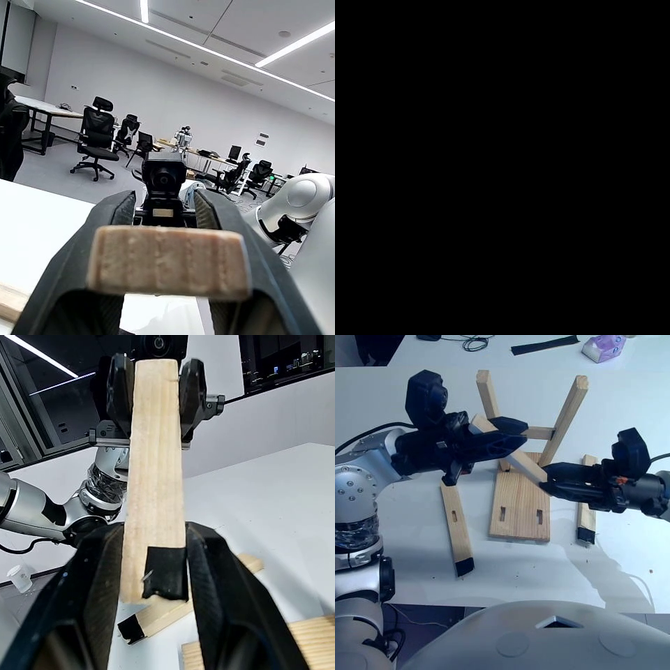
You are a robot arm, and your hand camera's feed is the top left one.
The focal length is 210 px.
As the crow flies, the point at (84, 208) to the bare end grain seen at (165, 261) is 25.6 inches.
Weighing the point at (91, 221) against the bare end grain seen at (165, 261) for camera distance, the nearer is the bare end grain seen at (165, 261).
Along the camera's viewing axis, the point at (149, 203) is 8.4 inches out.
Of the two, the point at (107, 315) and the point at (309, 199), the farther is the point at (309, 199).
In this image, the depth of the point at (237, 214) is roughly 3.0 inches.
